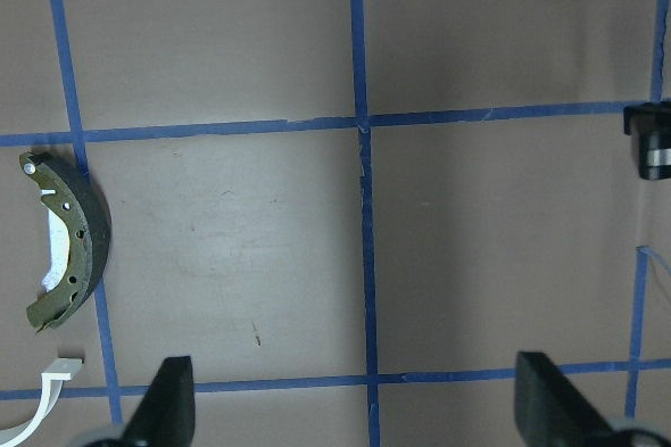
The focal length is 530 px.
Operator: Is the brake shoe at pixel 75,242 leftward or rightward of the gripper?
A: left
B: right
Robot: A
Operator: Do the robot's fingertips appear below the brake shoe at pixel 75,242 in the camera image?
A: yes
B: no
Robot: A
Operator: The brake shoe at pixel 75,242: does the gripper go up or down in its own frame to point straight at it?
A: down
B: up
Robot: A
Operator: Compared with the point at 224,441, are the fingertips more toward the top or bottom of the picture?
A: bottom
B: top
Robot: B
